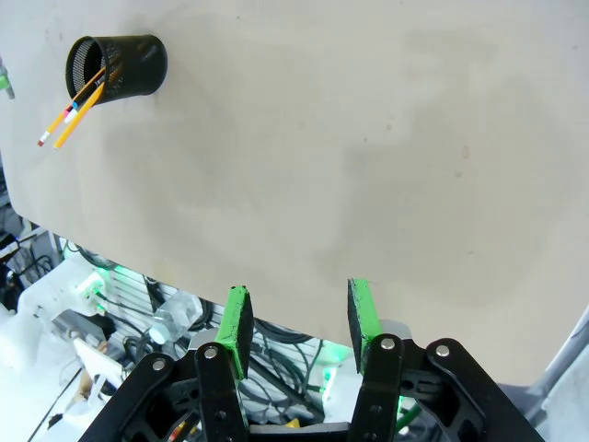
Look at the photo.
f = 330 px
I want to know how far pixel (470, 343) is from the camera. Roughly is fine. Spell it out.
thirty-seven centimetres
I want to know how far pixel (263, 165) is from pixel (473, 23). Roughly is fine. Spell it out.
twenty-six centimetres
Compared to pixel (473, 23), how much farther from the lens is pixel (467, 157)? Roughly is fine. Spell it out.
six centimetres
Between pixel (195, 406) and pixel (470, 343), what's the distance? Roughly is fine. Spell it out.
thirty-nine centimetres
Along the viewing direction, how far away is pixel (435, 25)? Roughly is fine. Spell it out.
twenty-four centimetres
How far from the camera would you say pixel (64, 95) is? Roughly is fine. Spell it out.
forty-three centimetres
